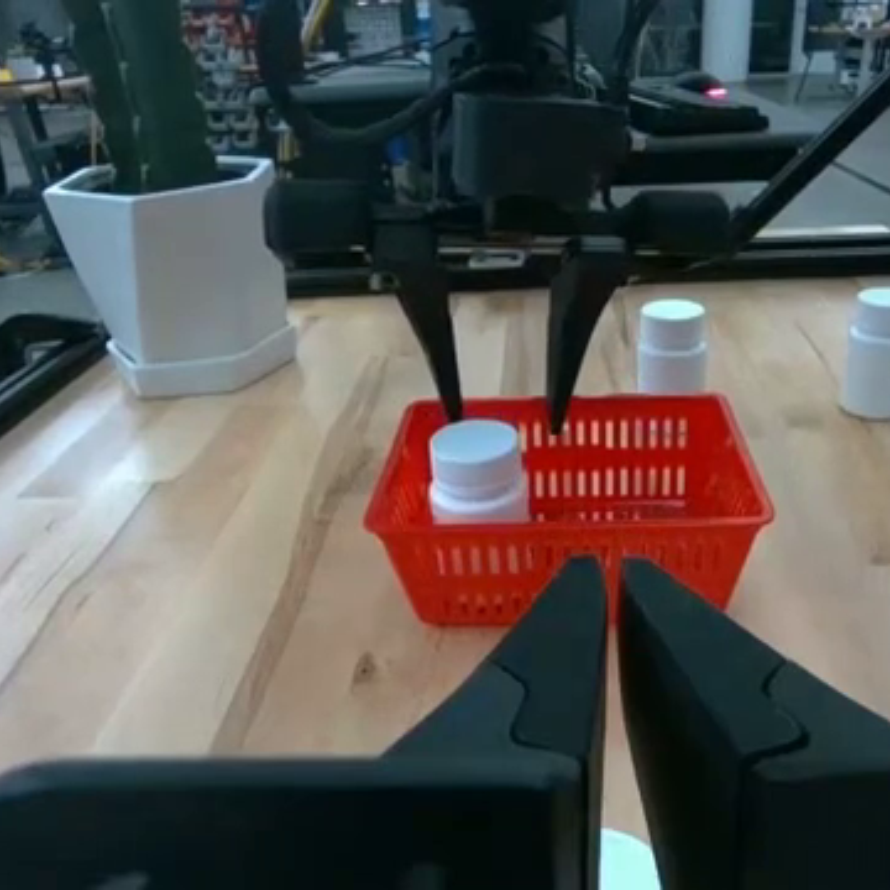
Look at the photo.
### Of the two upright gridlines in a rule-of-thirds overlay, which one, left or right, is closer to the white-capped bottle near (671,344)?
Right.

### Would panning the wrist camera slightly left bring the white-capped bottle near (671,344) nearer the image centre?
No.

